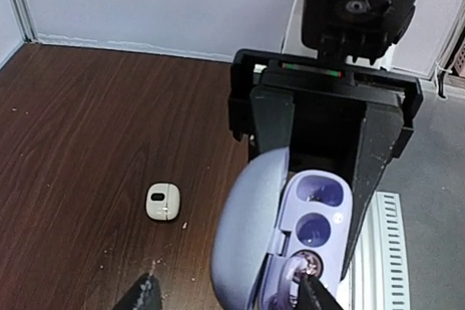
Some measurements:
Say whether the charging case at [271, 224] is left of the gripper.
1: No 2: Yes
1
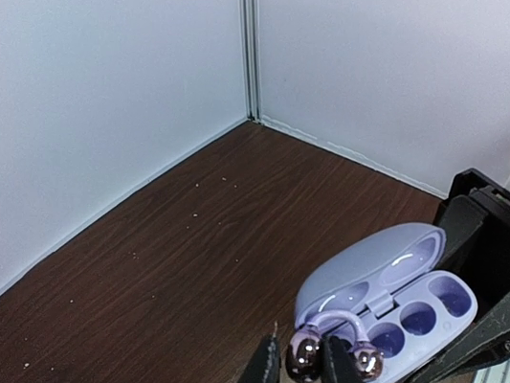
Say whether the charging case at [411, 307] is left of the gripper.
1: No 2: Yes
1
